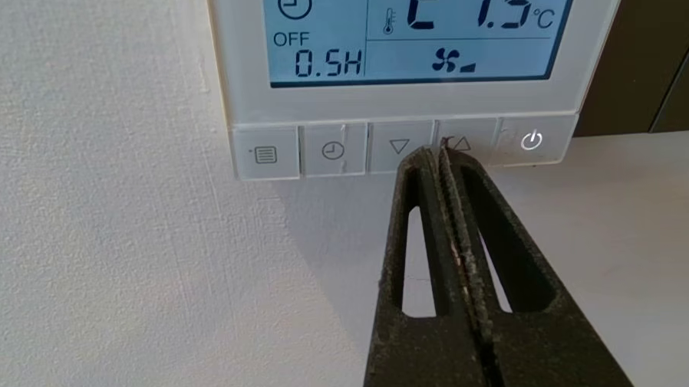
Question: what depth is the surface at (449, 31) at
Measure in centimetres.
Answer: ~11 cm

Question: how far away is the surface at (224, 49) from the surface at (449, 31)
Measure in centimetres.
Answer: ~5 cm

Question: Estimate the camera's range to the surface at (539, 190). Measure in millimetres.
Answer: ~161 mm

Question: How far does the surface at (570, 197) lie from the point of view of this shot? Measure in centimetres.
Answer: ~16 cm

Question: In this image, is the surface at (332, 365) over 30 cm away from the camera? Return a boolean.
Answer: False

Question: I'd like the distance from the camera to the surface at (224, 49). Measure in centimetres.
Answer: ~10 cm

